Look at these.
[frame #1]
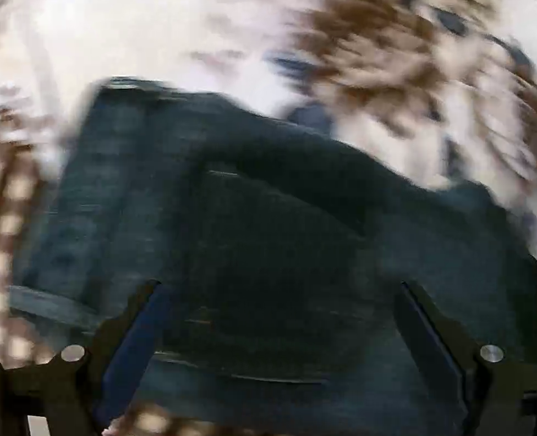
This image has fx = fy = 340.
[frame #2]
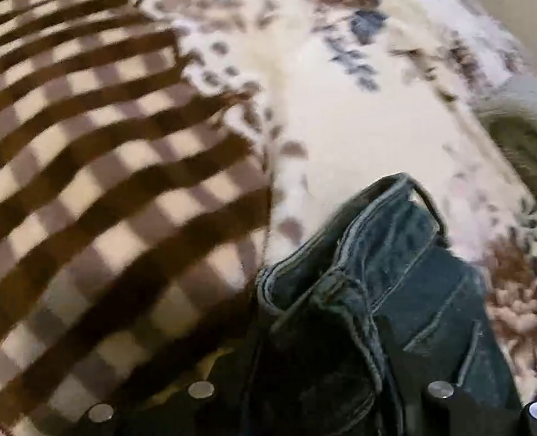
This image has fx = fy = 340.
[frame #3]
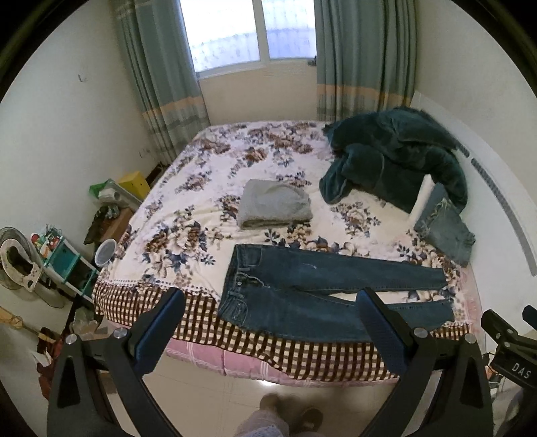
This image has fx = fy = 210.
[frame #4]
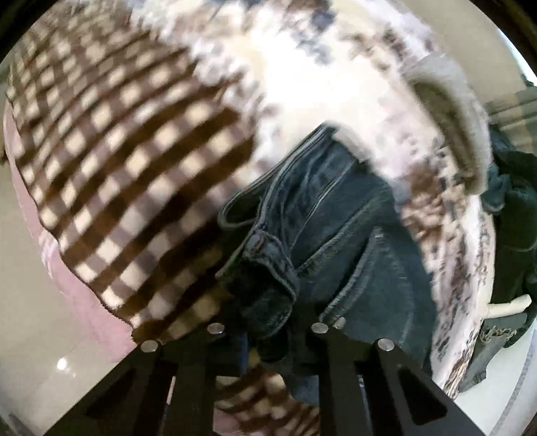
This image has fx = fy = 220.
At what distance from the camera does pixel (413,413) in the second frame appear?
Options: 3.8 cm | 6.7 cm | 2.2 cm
6.7 cm
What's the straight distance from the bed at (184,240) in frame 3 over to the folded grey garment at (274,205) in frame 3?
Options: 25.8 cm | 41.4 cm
41.4 cm
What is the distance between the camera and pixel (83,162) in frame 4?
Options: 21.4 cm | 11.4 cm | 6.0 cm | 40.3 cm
11.4 cm
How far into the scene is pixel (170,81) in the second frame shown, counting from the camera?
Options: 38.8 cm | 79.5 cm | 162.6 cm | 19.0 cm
19.0 cm
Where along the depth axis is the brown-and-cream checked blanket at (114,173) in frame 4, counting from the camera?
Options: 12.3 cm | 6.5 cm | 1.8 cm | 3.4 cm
12.3 cm
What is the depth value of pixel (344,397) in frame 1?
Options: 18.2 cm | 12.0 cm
18.2 cm
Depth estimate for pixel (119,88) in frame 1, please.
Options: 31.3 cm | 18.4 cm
18.4 cm
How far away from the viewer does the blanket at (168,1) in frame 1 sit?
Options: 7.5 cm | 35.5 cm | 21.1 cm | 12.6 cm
21.1 cm
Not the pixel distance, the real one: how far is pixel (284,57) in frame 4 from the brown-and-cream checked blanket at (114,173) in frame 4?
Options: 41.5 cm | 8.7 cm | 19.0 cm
19.0 cm
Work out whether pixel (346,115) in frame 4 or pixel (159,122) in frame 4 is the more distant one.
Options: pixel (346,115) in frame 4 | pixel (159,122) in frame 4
pixel (346,115) in frame 4
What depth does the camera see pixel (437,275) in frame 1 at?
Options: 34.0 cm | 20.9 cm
20.9 cm
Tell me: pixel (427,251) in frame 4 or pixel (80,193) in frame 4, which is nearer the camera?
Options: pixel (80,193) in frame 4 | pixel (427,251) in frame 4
pixel (80,193) in frame 4
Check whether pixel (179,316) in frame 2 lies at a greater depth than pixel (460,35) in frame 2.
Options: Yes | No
No
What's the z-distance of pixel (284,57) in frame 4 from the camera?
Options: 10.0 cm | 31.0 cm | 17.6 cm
17.6 cm
